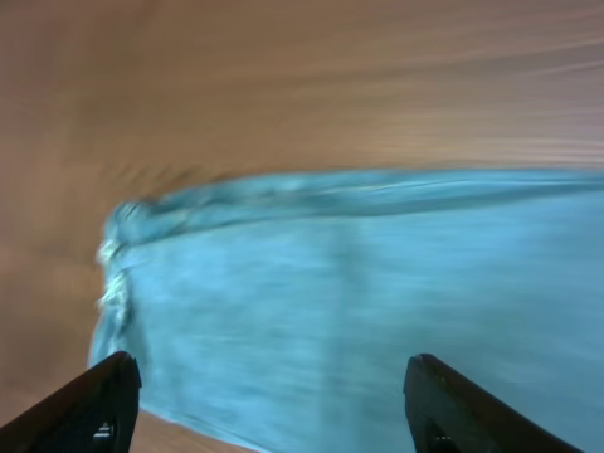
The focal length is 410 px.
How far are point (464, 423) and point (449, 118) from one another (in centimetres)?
27.3

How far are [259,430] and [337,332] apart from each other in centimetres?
10.8

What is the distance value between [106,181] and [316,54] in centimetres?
27.7

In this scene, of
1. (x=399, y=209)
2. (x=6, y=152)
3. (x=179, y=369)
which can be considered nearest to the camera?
(x=399, y=209)

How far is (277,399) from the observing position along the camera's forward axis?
0.33 metres

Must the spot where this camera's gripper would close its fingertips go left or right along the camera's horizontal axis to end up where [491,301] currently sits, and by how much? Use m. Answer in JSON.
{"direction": "right", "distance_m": 0.132}

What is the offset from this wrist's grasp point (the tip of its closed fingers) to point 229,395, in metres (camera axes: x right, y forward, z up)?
(-0.056, 0.258, -0.113)

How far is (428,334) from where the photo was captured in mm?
293

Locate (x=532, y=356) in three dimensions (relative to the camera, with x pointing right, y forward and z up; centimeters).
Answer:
(14.4, 26.6, -8.1)

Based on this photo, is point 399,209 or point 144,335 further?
point 144,335

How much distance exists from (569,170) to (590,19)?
3.96 inches

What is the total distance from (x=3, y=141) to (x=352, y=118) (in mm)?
539

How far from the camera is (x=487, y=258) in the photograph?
0.28 meters

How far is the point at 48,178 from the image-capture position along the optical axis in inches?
19.98

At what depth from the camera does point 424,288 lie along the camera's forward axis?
29.8 centimetres

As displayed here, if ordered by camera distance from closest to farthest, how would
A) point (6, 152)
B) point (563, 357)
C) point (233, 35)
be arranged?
point (563, 357), point (233, 35), point (6, 152)

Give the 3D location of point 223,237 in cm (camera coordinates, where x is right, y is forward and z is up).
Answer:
(-7.4, 37.7, -1.0)

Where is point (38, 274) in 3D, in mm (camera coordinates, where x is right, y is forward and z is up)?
(-334, 491, -62)

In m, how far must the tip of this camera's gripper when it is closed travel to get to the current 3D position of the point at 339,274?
0.23

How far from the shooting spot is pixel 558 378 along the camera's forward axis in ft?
0.85

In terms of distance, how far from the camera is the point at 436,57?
0.32 m

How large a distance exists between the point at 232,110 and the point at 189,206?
10.4 cm

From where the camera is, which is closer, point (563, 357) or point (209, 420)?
point (563, 357)

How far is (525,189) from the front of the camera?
0.28 m

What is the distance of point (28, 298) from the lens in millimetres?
493

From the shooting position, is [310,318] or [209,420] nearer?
[310,318]

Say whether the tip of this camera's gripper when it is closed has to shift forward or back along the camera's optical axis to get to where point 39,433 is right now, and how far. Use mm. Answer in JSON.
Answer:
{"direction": "back", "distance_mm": 39}
